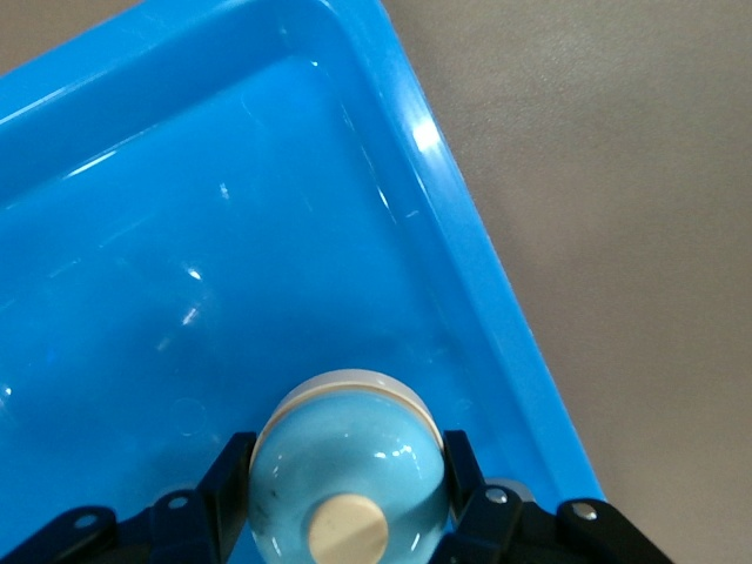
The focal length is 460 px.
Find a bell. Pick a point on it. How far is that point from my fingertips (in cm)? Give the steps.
Where the fingertips would meet: at (348, 449), depth ≈ 16.4 cm
Bell: at (348, 463), depth ≈ 11.6 cm
Forward = object depth - fingertip depth = 11.6 - 16.4 = -4.8 cm
Right of the fingertips ≈ 0.3 cm
Down from the fingertips ≈ -1.4 cm
Distance = √(forward² + right² + down²) = √((-4.8)² + 0.3² + (-1.4)²) = 5.0 cm
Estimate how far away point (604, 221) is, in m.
0.183
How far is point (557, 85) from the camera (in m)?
0.177
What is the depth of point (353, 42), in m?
0.146
